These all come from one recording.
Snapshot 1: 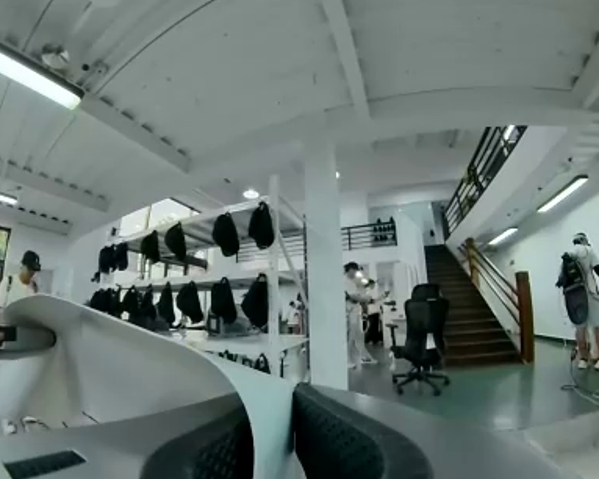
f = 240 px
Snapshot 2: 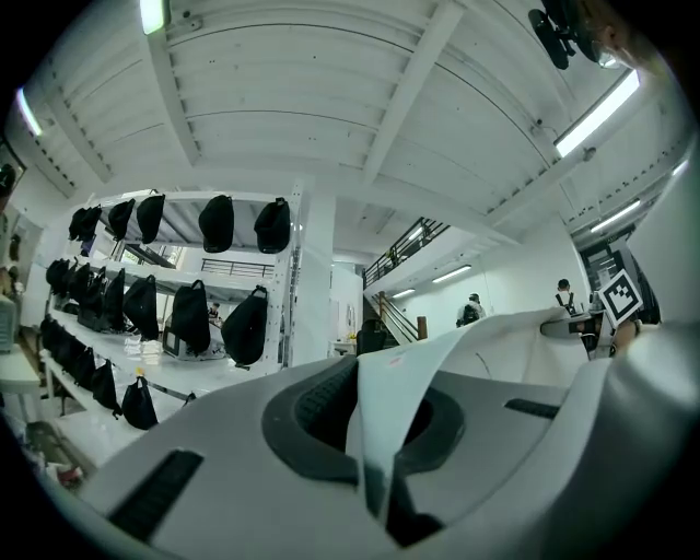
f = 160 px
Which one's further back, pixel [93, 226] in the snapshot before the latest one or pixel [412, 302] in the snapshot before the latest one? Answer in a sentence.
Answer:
Pixel [93, 226] in the snapshot before the latest one, it's more distant.
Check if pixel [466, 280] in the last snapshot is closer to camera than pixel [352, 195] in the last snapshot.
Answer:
no
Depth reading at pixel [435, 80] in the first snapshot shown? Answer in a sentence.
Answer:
Pixel [435, 80] in the first snapshot shown sits about 1.55 meters away.
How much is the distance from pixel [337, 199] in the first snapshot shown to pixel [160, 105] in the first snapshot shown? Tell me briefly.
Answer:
Looks like 1.68 meters.
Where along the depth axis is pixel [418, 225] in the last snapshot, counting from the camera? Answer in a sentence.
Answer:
The camera is 4.17 meters from pixel [418, 225] in the last snapshot.
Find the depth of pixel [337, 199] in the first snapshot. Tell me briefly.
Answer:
Depth: 1.79 meters.
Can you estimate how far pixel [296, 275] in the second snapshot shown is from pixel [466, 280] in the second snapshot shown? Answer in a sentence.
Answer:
I'd say 4.03 meters.
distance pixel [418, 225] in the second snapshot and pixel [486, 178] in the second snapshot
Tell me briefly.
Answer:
About 2.73 meters apart.
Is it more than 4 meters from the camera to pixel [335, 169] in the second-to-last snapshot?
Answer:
no
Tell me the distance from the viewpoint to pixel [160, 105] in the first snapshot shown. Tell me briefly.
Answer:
Estimated at 1.74 meters.
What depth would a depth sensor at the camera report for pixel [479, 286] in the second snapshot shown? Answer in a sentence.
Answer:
That's 3.23 meters.
